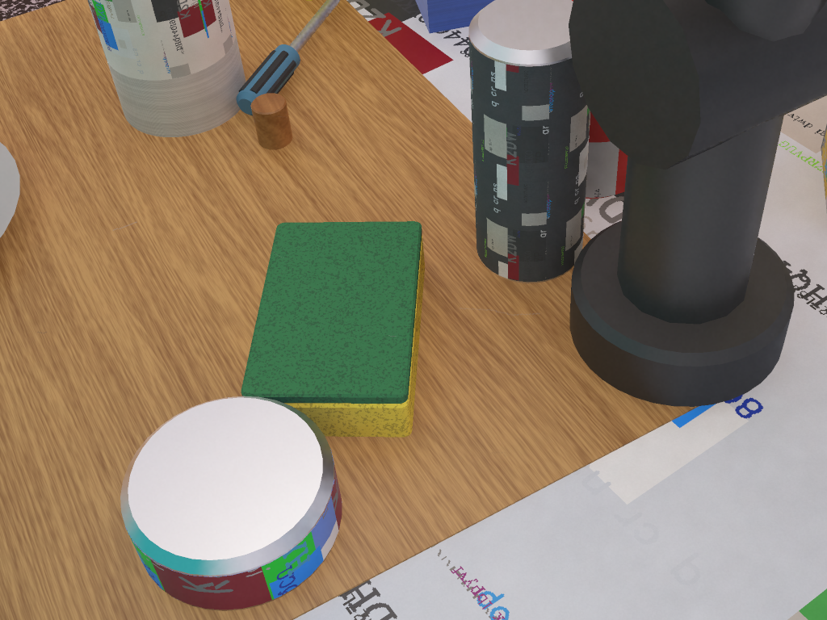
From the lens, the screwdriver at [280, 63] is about 0.661 m away.
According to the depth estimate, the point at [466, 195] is 0.591 m from the camera.
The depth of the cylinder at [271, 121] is 0.615 m.
